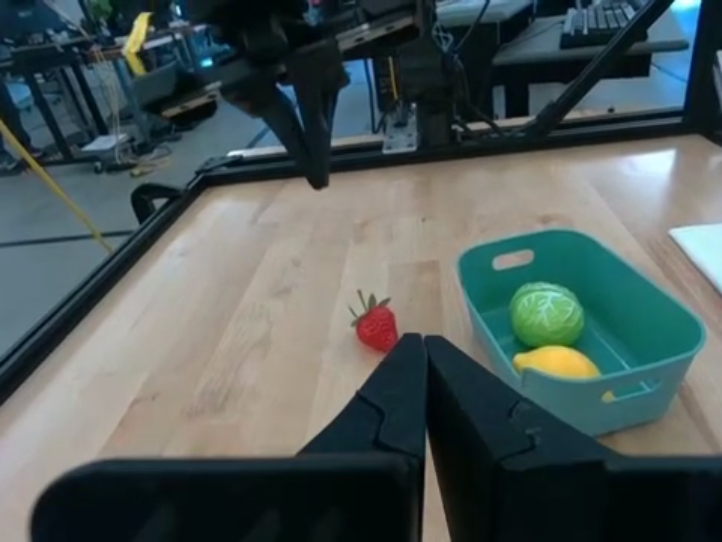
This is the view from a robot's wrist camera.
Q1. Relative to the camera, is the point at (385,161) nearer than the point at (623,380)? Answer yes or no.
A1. No

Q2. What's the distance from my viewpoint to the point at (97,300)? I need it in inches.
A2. 20.1 in

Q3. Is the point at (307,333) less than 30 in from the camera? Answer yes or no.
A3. Yes

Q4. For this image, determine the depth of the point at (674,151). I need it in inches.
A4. 24.1 in

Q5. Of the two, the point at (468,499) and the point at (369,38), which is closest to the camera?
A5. The point at (468,499)

